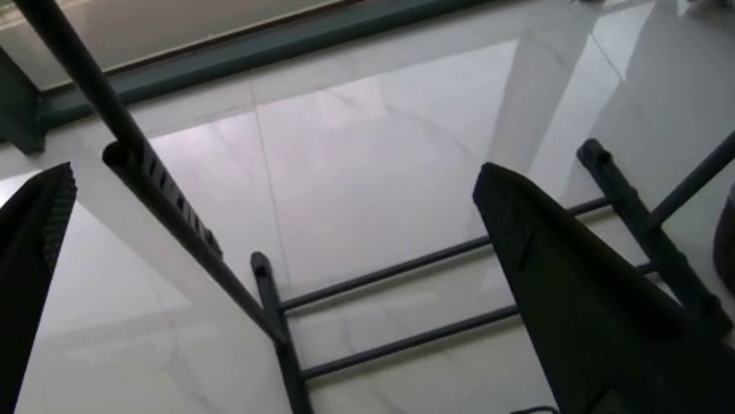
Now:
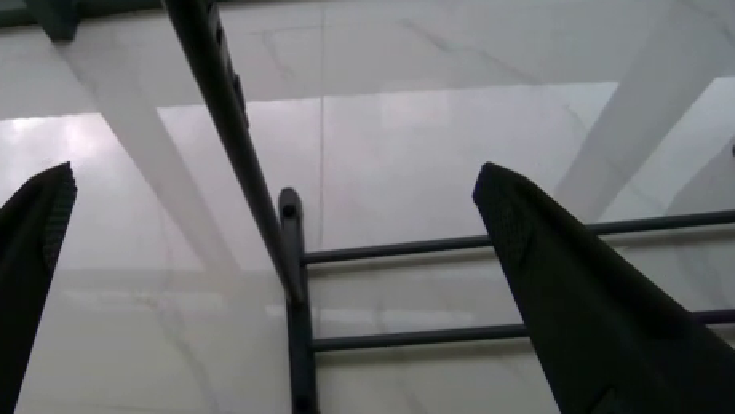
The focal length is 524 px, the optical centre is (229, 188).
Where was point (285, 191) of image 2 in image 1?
[254, 255]
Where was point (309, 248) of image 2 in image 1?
[283, 298]
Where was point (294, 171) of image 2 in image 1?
[258, 236]
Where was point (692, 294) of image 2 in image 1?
hidden
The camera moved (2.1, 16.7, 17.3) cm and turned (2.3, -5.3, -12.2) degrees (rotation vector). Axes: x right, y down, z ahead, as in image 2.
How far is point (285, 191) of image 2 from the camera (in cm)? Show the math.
Match in image 1: (254, 255)
Lens distortion: small
Corrected for the turn = (254, 255) rotated by (-2.3, 5.3, 12.2) degrees = (286, 286)
Parallax in y = 286 - 191 = 95 px
Pixels from centre = 286 - 188 = 98 px
Depth = (focal length * move down - pixels from centre * move ahead) / parallax = (524 * 16.7 - 98 * 17.3) / 95 = (8750.8 - 1695.4) / 95 = 7055.4 / 95 = 74.3 cm
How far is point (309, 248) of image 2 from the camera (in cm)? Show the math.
Match in image 1: (283, 298)
Lens distortion: small
Corrected for the turn = (283, 298) rotated by (-2.3, 5.3, 12.2) degrees = (306, 336)
Parallax in y = 336 - 248 = 88 px
Pixels from centre = 336 - 188 = 148 px
Depth = (focal length * move down - pixels from centre * move ahead) / parallax = (524 * 16.7 - 148 * 17.3) / 88 = (8750.8 - 2560.4) / 88 = 6190.4 / 88 = 70.3 cm
